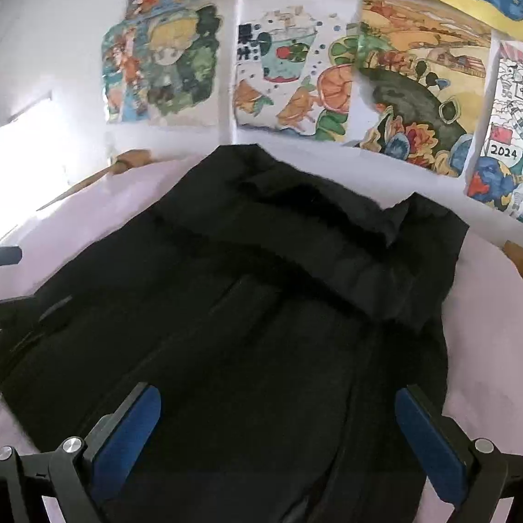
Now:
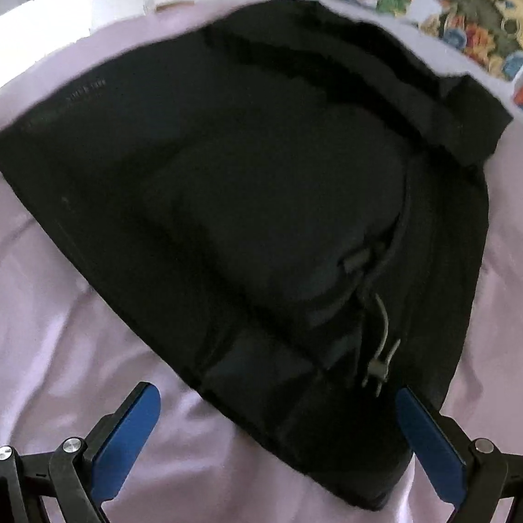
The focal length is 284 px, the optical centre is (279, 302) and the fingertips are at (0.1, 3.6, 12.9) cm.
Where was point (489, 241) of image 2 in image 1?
[447, 407]
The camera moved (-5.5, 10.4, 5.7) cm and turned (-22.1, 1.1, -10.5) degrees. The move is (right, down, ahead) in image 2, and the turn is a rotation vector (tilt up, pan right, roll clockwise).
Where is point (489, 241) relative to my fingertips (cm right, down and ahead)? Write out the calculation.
In image 1: (447, 407)
Lens distortion: too large to triangulate
Depth ≈ 21.4 cm
Right of the camera ≈ 20.3 cm
Down from the camera ≈ -5.8 cm
From the fingertips = (right, down, depth) - fingertips = (20.3, -5.8, 21.4) - (0.1, 3.6, 12.9) = (20.2, -9.4, 8.5) cm
Is that point where the fingertips would close? no
